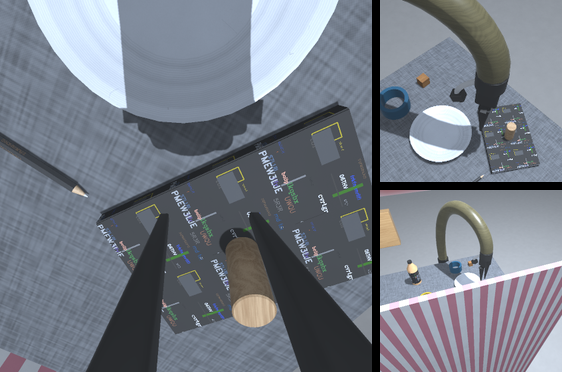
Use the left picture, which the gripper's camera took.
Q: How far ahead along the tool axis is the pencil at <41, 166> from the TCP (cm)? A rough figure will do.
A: About 10 cm.
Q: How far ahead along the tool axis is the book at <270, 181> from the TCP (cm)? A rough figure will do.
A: About 8 cm.
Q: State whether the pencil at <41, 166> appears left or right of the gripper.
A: Left, judging by the image.
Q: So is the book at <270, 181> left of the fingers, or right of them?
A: Right, as far as I can tell.
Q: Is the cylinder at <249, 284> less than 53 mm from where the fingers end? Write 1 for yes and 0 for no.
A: 0
